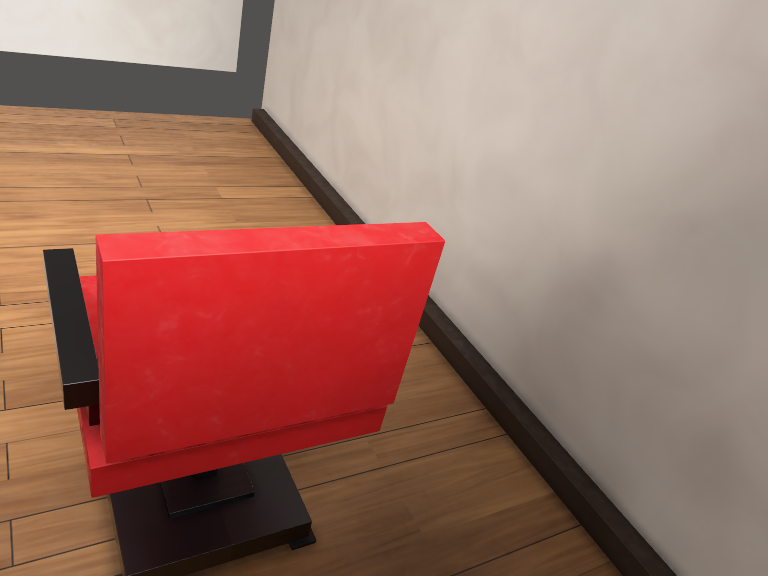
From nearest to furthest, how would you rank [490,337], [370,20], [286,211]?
1. [490,337]
2. [370,20]
3. [286,211]

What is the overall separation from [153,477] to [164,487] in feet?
1.585

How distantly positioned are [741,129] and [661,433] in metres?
0.835

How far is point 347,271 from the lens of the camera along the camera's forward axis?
40.63 inches

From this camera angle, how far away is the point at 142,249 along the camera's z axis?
33.94 inches

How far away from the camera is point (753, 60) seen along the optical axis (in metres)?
1.446

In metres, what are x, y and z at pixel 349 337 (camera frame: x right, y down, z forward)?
(-0.063, 0.090, 1.127)

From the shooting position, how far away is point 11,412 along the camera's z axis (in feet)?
5.907

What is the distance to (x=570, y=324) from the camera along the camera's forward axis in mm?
2004

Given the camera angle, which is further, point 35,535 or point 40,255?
point 40,255

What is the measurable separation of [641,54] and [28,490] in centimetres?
200.5

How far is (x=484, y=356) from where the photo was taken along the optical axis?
2397mm

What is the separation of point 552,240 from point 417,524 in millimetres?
989

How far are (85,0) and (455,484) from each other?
4.219 meters

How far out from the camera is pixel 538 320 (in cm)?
212.7

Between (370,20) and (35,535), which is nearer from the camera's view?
(35,535)

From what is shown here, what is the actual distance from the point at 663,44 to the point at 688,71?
112mm

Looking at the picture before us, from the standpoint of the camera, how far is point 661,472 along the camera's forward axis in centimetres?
175.7

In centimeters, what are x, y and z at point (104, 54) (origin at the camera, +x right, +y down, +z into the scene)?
(-206.0, -172.1, 456.6)

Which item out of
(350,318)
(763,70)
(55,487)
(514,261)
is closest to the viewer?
(350,318)

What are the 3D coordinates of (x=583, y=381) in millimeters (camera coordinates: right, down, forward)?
(636, 298, 1977)

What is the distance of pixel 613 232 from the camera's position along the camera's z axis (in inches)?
71.97

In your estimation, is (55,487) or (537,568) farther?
(537,568)
